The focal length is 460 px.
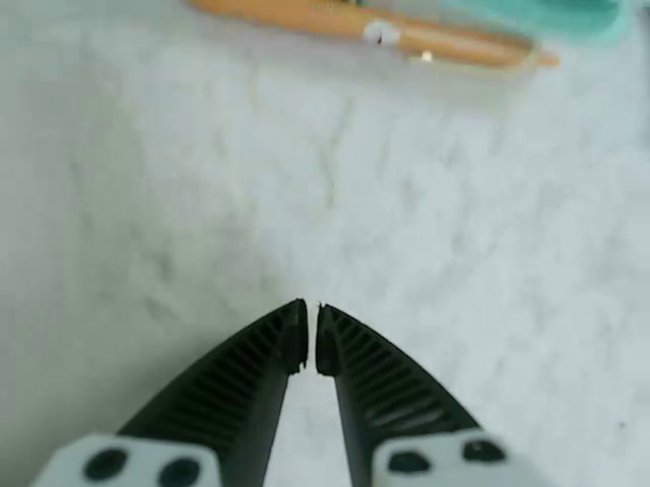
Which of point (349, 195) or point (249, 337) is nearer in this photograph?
point (249, 337)

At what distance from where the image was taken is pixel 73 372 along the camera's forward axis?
14.2 centimetres

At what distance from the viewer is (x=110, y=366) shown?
144mm

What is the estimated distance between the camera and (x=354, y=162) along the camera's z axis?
180 mm

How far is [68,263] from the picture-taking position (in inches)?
5.86

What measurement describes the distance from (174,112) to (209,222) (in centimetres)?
4.4

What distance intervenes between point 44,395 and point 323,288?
0.09m

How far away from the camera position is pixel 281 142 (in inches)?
6.89

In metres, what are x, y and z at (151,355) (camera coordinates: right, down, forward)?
(-0.059, 0.036, 0.147)

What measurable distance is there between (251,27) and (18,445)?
0.544 ft

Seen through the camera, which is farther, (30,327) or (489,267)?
(489,267)

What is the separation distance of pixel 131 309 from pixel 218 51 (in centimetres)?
10.3

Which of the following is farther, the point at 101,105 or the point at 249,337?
the point at 101,105

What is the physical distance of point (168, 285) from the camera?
15.4 centimetres

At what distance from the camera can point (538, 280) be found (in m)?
0.19

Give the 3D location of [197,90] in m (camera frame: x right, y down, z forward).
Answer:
(-0.052, -0.058, 0.173)

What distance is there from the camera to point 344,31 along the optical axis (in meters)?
0.18

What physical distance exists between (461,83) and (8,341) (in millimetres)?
194

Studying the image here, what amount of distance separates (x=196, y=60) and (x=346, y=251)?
9.3cm

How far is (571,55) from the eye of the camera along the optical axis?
0.720 feet

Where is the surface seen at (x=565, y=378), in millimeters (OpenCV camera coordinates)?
(89, 53, 180)
